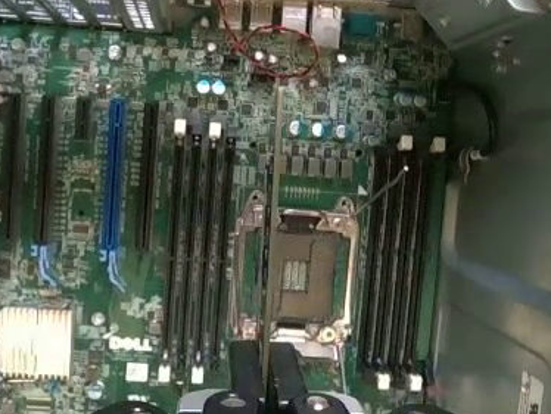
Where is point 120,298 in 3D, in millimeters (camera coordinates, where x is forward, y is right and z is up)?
(355, -97, -57)

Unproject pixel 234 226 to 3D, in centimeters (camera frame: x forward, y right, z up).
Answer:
(36.0, -2.6, -1.2)

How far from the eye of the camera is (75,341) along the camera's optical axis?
0.352 metres

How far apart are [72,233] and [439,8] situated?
249 mm

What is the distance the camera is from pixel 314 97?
0.362 metres

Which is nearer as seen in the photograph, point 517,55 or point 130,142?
point 517,55

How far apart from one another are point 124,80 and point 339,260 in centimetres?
17.5

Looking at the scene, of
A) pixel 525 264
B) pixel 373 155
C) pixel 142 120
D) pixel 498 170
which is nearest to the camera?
pixel 525 264

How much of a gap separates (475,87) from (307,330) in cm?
17.7

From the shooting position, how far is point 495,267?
32.1 centimetres

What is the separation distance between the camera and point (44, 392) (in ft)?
1.152

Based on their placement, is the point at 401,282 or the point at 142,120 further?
the point at 401,282

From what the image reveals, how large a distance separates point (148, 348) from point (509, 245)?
216mm

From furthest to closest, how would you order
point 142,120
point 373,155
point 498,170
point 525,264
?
point 373,155
point 142,120
point 498,170
point 525,264

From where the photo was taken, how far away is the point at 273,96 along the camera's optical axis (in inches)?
14.09

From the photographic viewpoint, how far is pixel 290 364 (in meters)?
0.134

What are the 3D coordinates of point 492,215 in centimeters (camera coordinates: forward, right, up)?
(32.8, 11.7, -0.5)

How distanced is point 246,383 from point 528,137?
224 millimetres

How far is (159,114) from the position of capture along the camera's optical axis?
0.349 m

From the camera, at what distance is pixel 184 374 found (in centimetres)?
36.2

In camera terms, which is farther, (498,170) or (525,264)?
(498,170)

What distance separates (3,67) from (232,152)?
0.486ft

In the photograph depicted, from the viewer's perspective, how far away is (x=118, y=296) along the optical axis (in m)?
0.354
